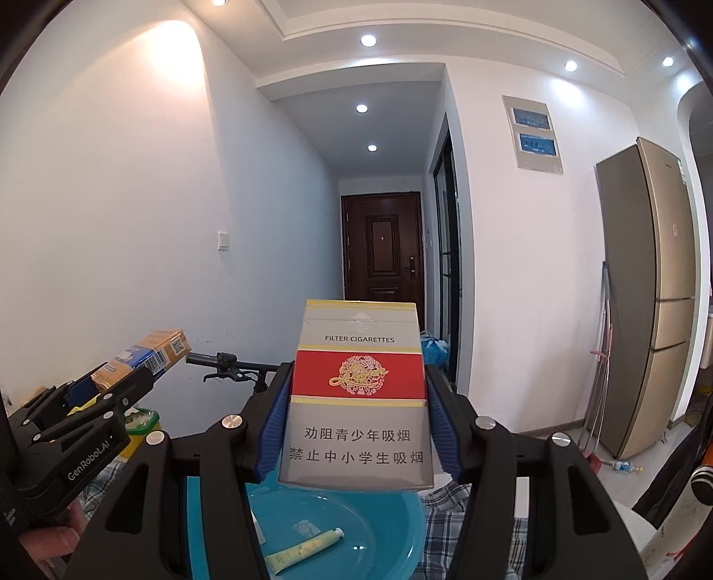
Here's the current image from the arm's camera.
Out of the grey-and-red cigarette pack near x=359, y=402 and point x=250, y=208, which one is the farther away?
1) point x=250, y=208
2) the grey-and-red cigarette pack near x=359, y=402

1

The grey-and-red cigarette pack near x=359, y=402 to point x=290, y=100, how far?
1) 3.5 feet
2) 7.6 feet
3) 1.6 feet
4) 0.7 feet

2

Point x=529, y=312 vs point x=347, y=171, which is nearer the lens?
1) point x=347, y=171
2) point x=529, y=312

2

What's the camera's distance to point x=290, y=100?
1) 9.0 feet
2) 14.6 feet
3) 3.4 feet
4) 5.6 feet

4

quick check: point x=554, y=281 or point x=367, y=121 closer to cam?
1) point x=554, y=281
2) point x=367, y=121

1

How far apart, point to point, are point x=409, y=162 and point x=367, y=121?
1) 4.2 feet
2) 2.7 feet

1

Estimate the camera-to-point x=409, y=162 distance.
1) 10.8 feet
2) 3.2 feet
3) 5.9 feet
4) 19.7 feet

1

